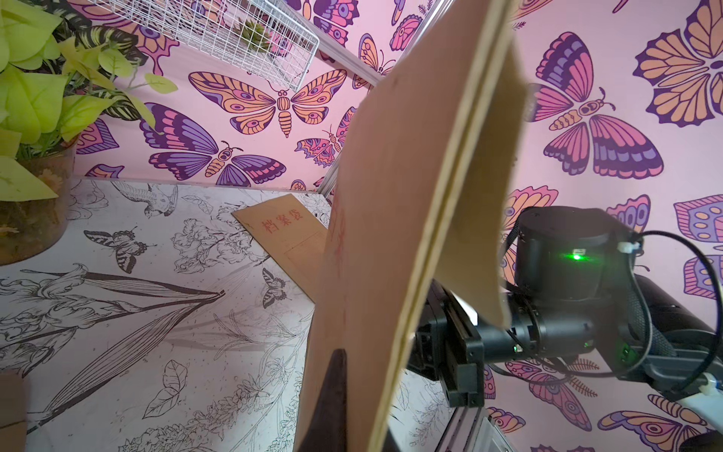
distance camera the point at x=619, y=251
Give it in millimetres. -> Somewhere near 191 mm.
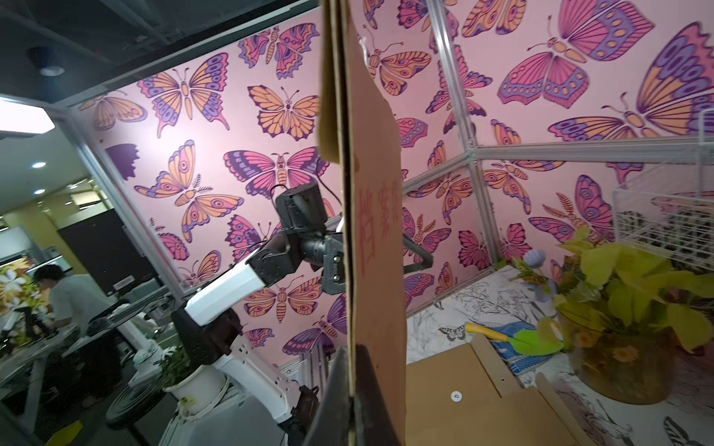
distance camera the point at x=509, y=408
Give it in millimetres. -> Somewhere near 518 mm.
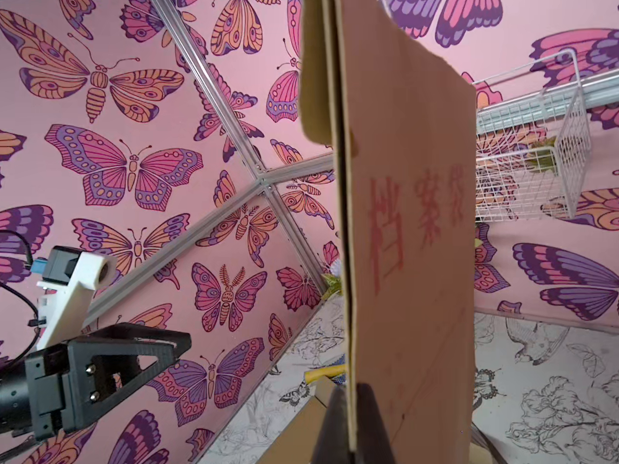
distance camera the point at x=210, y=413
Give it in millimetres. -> Somewhere near 907 mm.
